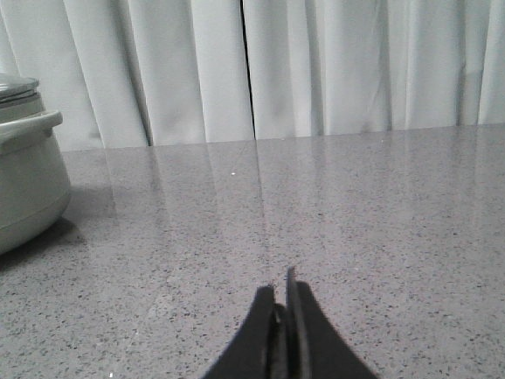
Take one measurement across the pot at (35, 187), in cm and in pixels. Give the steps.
Real size ≈ 15.4 cm
Edges: (34, 80), (34, 235)
Size in pixels = 235 - 80 = 155 px
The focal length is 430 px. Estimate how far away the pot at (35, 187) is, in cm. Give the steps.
Distance = focal length · real size / size in pixels = 430 · 15.4 / 155 = 42.7 cm
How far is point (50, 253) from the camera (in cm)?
40.4
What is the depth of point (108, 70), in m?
0.74
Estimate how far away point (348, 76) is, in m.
0.73
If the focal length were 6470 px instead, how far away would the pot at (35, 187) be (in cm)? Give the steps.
Distance = focal length · real size / size in pixels = 6470 · 15.4 / 155 = 642.8 cm
